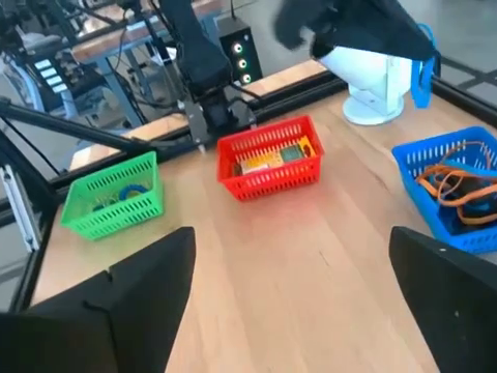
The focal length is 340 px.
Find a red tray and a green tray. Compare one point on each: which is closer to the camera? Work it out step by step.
Red tray: pixel (242, 145), depth ≈ 55.6 cm
Green tray: pixel (93, 221), depth ≈ 50.2 cm
Compare the depths: 50.2 < 55.6
Closer to the camera: green tray
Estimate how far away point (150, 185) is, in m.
0.60
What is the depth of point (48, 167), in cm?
65.4
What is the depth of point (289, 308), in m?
0.36
